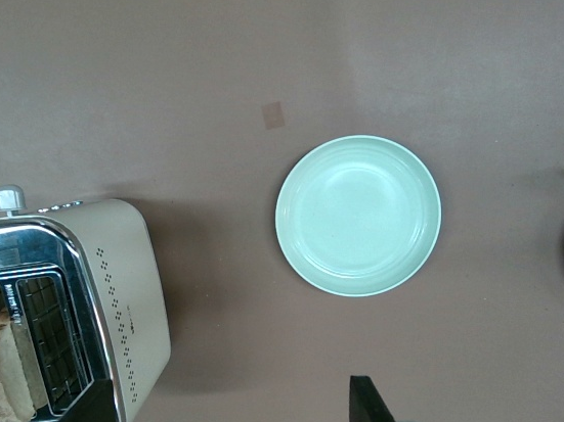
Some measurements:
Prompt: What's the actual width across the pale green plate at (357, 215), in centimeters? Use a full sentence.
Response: In reality, the pale green plate at (357, 215) is 20.4 centimeters wide.

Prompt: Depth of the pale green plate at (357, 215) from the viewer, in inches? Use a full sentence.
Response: The pale green plate at (357, 215) has a depth from the camera of 19.6 inches.

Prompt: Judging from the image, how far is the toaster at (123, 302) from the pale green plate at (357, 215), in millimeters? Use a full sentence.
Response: In the real scene, the toaster at (123, 302) and the pale green plate at (357, 215) are separated by 294 millimeters, point to point.

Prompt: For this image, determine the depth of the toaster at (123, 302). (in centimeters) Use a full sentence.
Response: From the viewpoint of this photo, the toaster at (123, 302) is 40.7 centimeters away.

